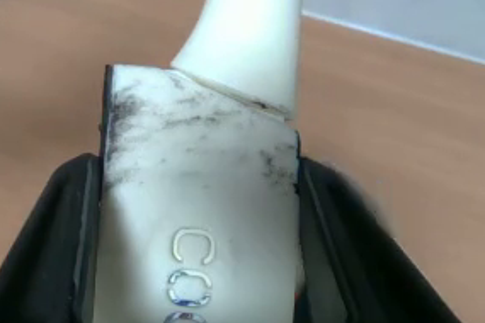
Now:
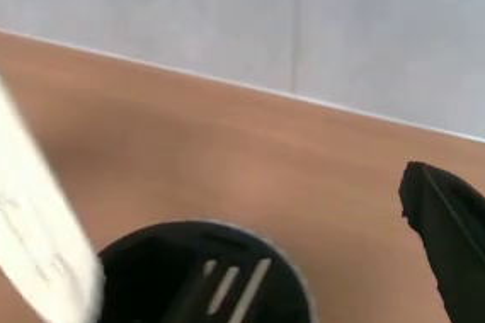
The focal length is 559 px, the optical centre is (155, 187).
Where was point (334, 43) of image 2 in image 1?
out of view
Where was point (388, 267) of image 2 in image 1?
[448, 215]
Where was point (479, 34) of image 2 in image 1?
out of view
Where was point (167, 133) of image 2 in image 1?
hidden
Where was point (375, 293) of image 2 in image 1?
[432, 241]
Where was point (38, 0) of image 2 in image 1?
out of view
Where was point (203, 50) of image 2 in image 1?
out of view
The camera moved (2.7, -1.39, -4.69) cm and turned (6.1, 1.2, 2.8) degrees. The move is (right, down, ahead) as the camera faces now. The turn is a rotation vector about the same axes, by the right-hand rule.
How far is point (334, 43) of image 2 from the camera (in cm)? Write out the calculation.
Same point in image 1: out of view, so can't triangulate
Estimated depth ≈ 68.7 cm
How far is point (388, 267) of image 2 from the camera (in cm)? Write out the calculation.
Same point in image 1: (448, 215)
Lens distortion: small
With the camera's turn undone = (448, 215) rotated by (-6.1, -1.2, -2.8) degrees = (438, 260)
Shift in x = 438 − 388 = 50 px
Pixels from centre = 438 − 155 = 283 px
Depth = (focal length × move right − pixels from centre × move ahead) / shift = (559 × 2.7 − 283 × (-4.69)) / 50 = (1509.3 − (-1327.27)) / 50 = 2836.57 / 50 = 56.7 cm
